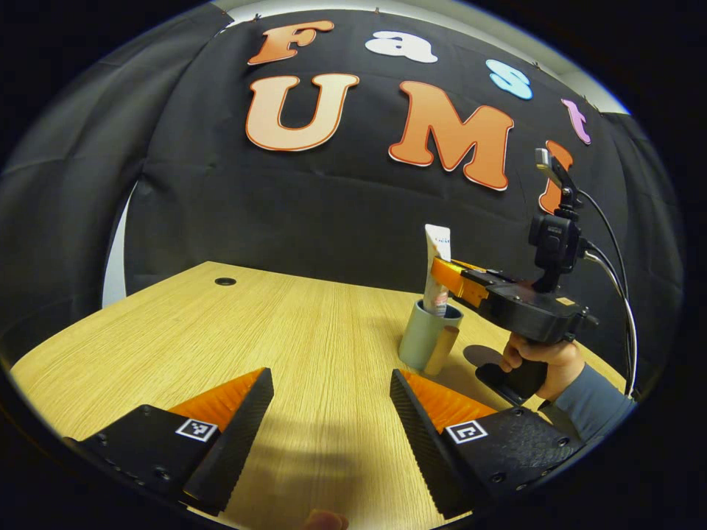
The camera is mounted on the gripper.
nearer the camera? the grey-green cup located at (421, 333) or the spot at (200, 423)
The spot at (200, 423).

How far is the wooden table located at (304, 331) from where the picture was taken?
About 38.6 cm.

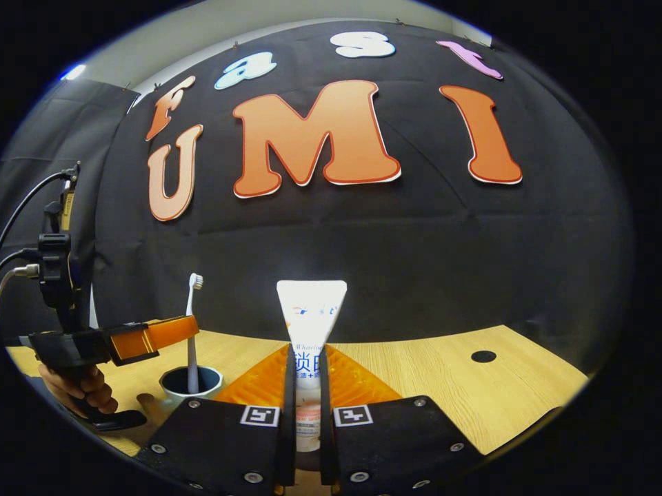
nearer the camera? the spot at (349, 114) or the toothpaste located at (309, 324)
The toothpaste located at (309, 324).

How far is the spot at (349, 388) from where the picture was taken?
About 8.4 cm.

